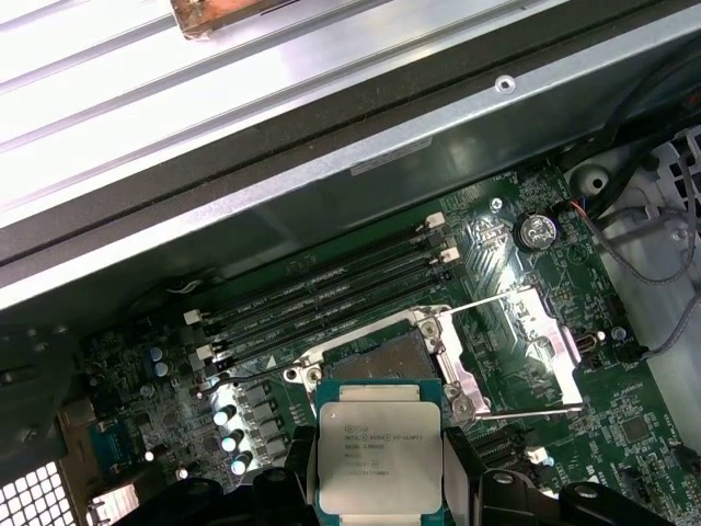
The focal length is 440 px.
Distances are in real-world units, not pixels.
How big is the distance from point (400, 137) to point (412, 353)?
16.4cm

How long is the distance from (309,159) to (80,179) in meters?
0.249

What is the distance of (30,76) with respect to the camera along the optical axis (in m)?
0.292

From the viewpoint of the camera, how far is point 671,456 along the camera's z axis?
24.1 cm

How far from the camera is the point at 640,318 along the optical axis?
260mm

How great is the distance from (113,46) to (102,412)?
240mm

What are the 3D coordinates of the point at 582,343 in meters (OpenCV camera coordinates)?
(0.128, 0.041, 0.236)

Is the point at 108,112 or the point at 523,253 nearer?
the point at 523,253

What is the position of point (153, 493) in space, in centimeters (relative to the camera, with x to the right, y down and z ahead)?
(-10.6, 12.2, 23.4)

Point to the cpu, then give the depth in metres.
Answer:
(378, 454), 0.150 metres

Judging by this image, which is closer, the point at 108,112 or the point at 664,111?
the point at 664,111

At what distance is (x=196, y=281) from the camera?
23.4cm

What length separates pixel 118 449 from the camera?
9.63 inches

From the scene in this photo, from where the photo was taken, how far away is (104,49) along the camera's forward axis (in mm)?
293

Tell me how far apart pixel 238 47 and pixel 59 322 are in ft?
0.672

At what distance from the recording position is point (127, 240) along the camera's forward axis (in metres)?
0.105

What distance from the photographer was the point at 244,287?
0.834ft

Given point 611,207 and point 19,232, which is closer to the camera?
point 19,232
